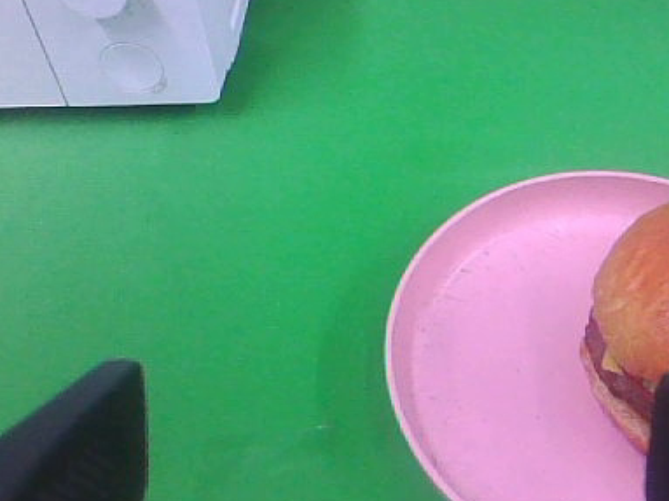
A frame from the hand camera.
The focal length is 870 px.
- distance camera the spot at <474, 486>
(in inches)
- 14.1 in
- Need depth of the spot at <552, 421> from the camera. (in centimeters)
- 37.4 cm
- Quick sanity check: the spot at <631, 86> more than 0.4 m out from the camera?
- yep
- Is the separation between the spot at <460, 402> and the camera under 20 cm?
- nope
